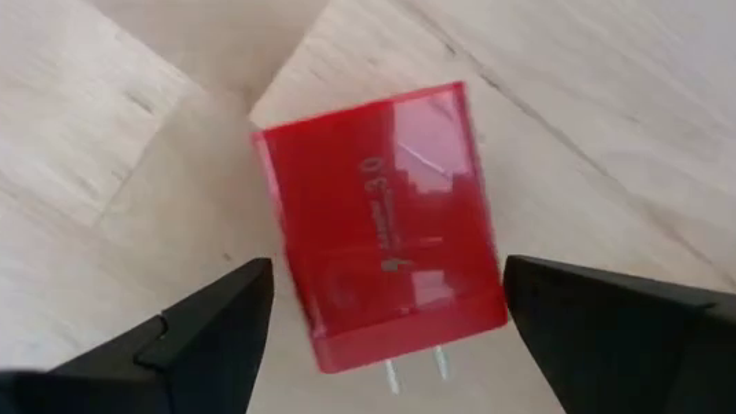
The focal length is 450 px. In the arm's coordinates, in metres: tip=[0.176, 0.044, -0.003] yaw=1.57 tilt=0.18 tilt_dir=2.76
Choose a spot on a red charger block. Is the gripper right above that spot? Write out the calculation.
Red charger block: at (373, 171)
Going straight down, the gripper lands at: (394, 279)
Error right in the image ≈ -0.007 m
Error up in the image ≈ 0.027 m
Image right, in the arm's axes = (cos(yaw), sin(yaw)) = (cos(1.57), sin(1.57)) = (0.001, 1.000)
Image up, in the arm's axes = (-sin(yaw), cos(yaw)) = (-1.000, 0.001)
Move = error right × image right + error up × image up = -0.007 × (0.001, 1.000) + 0.027 × (-1.000, 0.001) = (-0.027, -0.007) m
Goal = tip + move = (0.176, 0.044) + (-0.027, -0.007) = (0.149, 0.037) m
Distance to move = √((-0.027)² + (-0.007)²) = 0.028 m
Lined up (within 0.02 m)? 0.028 ≥ 0.02, so no
